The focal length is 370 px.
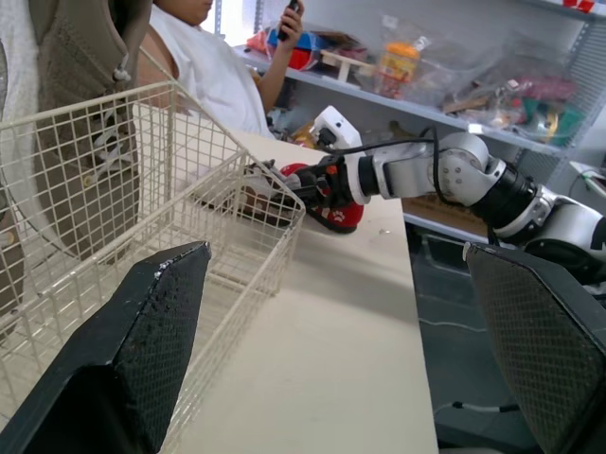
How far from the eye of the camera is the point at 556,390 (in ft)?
0.22

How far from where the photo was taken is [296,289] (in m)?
0.42

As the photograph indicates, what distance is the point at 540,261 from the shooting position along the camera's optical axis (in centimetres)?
7.8

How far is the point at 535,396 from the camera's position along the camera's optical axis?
0.07 meters

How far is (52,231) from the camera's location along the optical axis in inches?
11.39

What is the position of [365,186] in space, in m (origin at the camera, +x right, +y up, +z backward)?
(0.071, 0.047, -0.442)

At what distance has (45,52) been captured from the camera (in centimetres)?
23.1

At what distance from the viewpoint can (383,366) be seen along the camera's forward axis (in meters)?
0.36

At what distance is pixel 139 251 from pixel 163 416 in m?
0.35

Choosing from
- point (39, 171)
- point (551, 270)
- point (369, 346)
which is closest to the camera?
point (551, 270)

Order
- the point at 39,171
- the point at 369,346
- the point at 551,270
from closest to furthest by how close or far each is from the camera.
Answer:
the point at 551,270 → the point at 39,171 → the point at 369,346

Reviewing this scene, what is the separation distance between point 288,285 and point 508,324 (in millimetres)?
348

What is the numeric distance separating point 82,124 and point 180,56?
2.555ft

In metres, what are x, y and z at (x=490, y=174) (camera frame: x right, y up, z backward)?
(0.190, 0.054, -0.381)

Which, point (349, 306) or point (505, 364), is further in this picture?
point (349, 306)

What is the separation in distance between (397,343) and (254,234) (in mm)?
217

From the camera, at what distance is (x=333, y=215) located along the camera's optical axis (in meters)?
0.51

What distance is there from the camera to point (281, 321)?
1.238ft

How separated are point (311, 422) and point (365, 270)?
21.6cm

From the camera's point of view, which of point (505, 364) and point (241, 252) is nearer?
point (505, 364)

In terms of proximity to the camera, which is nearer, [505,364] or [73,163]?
[505,364]

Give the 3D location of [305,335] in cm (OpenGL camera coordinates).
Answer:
(0.0, -10.8, -36.9)

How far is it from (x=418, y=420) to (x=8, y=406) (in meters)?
0.31
